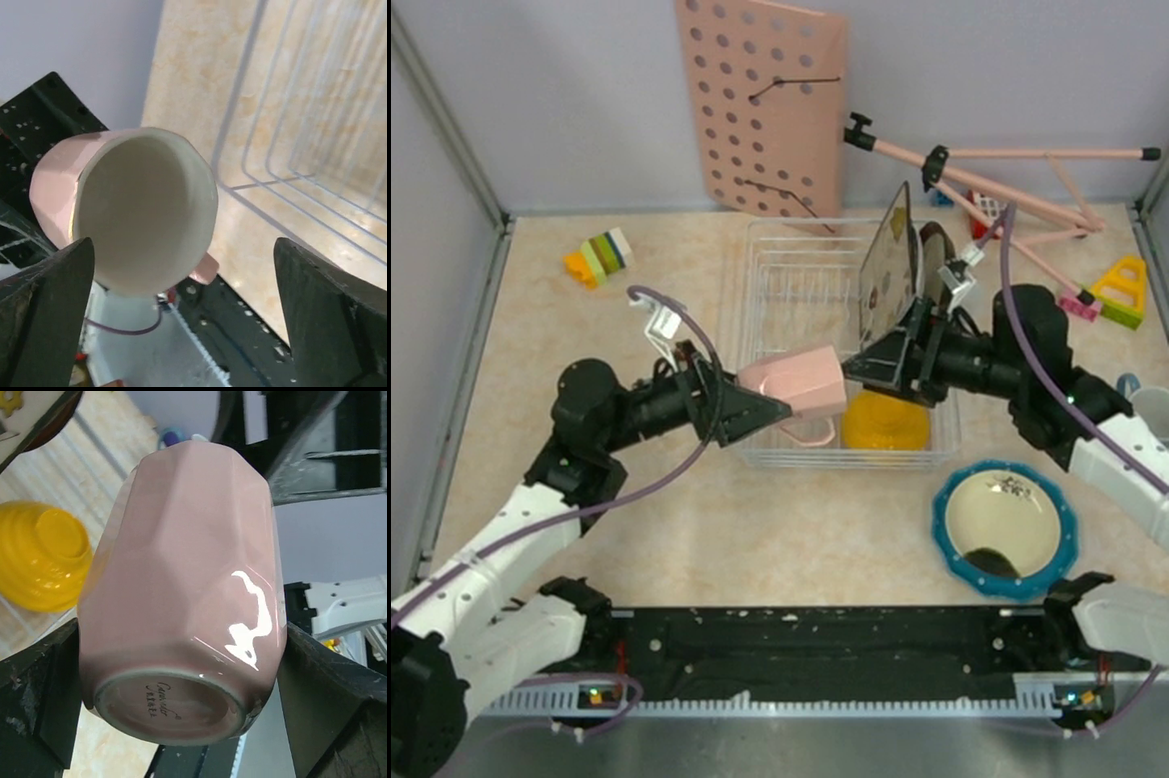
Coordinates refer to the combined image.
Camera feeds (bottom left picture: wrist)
(1) Estimate the actual length of the pink cup located at (188, 568). In centimeters, please.
Solution: 11.2 centimeters
(2) Would you mind estimating how wide the pink cup located at (188, 568) is in centimeters?
Solution: 6.5 centimeters
(3) Please tell me the depth of the pink cup located at (188, 568) as seen from the camera. In centimeters, please.
Solution: 10.0 centimeters
